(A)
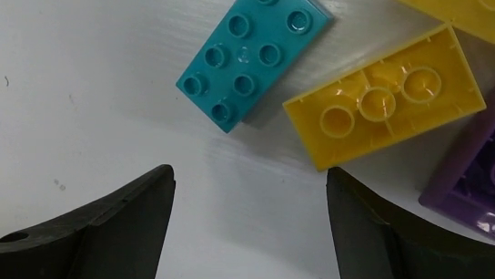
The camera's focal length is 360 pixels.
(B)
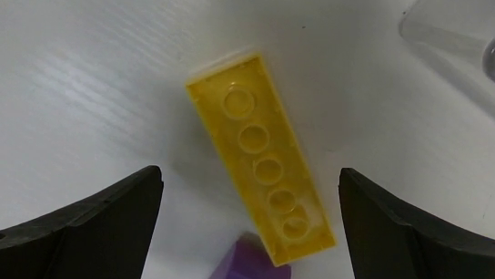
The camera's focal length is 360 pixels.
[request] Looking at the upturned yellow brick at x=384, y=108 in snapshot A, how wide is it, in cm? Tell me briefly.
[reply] 2.9 cm or so.
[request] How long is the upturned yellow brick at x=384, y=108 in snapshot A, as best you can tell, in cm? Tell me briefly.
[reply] Somewhere around 6.2 cm.
